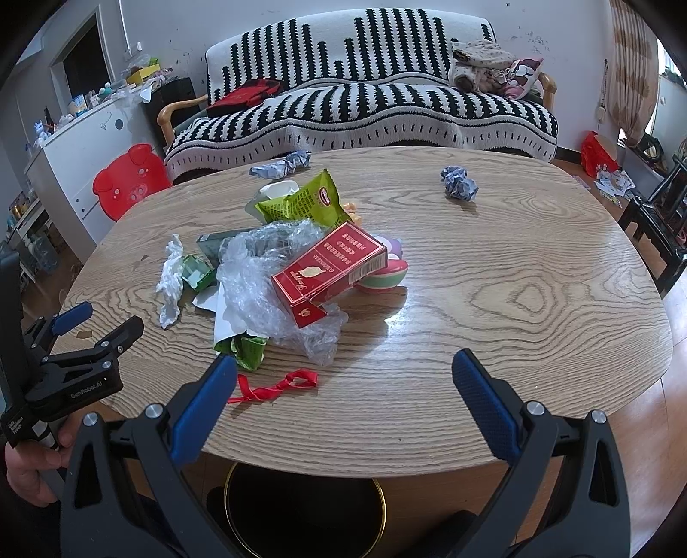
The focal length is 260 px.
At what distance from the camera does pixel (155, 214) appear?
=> 46.8cm
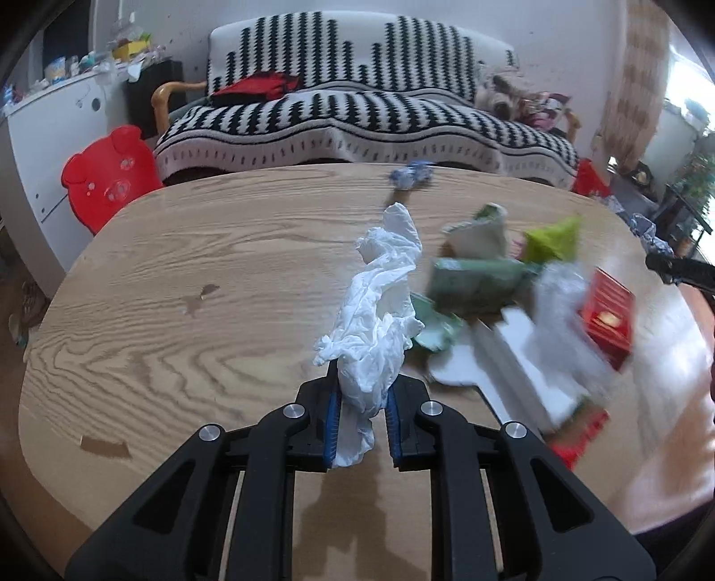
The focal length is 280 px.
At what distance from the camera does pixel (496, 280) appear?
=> 20.0cm
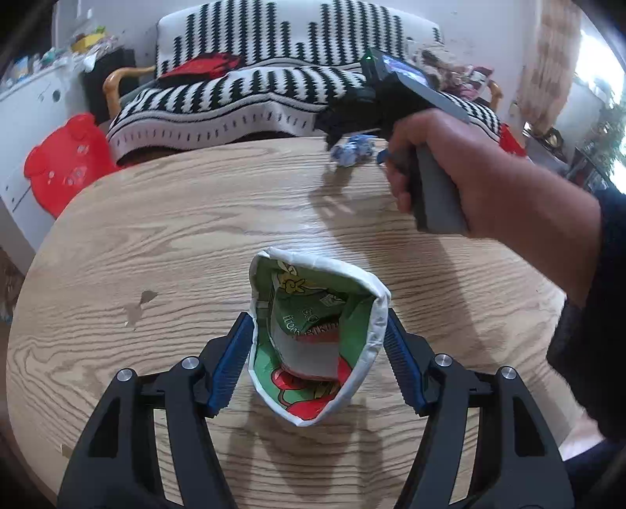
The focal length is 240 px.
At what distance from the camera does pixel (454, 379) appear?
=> 6.3cm
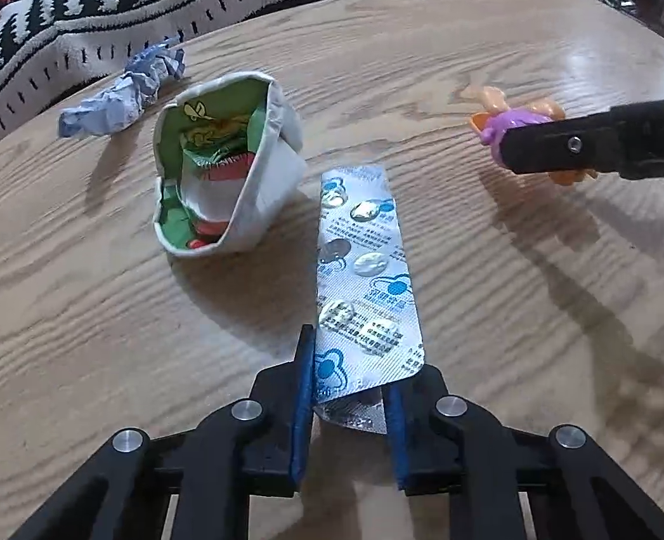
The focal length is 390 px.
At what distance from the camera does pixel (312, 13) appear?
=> 30.3cm
